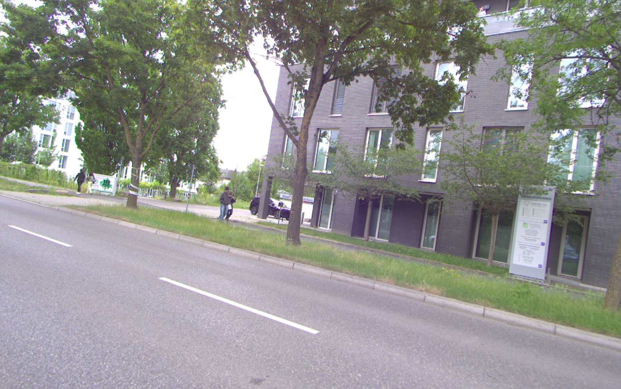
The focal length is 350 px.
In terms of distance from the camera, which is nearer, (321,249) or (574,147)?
(321,249)

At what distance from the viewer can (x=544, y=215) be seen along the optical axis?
1149 centimetres

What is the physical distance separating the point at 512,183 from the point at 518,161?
878mm

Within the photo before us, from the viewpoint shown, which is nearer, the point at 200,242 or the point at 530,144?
the point at 200,242

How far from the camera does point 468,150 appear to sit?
14339 mm

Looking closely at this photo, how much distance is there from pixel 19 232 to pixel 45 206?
291 inches

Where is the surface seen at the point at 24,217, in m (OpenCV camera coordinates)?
(-8.82, 0.68, 10.84)

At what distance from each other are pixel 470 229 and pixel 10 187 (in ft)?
83.4

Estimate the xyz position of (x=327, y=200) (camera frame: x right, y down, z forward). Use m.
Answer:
(1.12, 0.39, 23.77)

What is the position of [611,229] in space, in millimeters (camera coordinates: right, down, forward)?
(11586, 1293, 13535)

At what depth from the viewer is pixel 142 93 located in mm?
15429

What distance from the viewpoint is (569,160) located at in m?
13.0

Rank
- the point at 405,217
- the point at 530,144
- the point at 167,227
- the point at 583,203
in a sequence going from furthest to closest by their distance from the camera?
the point at 405,217
the point at 530,144
the point at 583,203
the point at 167,227

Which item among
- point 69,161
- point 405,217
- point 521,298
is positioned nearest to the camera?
point 521,298

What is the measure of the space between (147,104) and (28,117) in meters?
13.6

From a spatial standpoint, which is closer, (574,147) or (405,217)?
(574,147)

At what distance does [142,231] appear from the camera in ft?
36.0

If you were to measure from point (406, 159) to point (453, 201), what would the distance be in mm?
3093

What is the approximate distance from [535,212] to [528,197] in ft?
1.77

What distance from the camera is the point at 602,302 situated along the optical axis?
7.40 m

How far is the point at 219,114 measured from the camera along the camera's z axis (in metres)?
35.4

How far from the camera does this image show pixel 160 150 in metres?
32.2

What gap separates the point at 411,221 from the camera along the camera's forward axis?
19625mm
